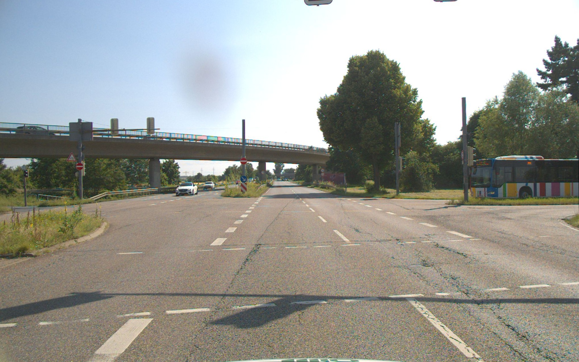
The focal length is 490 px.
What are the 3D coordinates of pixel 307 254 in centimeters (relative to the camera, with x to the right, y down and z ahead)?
(27, 151, 1010)

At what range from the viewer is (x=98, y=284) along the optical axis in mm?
7147

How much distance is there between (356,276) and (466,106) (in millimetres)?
25684

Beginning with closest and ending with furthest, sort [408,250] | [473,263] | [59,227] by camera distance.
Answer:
[473,263], [408,250], [59,227]

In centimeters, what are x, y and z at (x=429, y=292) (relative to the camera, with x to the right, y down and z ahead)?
(187, 151, 673)

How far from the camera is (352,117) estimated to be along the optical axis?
2027 inches

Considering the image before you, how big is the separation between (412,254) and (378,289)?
357 cm

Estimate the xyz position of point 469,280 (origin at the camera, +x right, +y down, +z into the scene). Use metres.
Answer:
(2.71, 1.51, 7.53)

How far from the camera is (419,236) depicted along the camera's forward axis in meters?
13.2

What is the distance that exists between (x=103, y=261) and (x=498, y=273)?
699 cm

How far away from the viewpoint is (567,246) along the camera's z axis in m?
11.1

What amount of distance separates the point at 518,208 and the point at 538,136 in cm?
2387

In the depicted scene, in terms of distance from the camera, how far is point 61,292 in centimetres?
662

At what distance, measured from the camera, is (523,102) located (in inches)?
1845

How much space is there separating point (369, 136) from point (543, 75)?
2811cm

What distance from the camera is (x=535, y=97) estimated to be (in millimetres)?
46255

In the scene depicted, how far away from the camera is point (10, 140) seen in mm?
51133

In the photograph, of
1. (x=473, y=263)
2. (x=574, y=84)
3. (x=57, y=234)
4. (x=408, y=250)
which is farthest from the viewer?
(x=574, y=84)

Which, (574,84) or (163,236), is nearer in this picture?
(163,236)

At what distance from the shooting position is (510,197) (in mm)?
32872

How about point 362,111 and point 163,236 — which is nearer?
point 163,236

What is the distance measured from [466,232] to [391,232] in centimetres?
216

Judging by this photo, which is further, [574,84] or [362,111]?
[574,84]
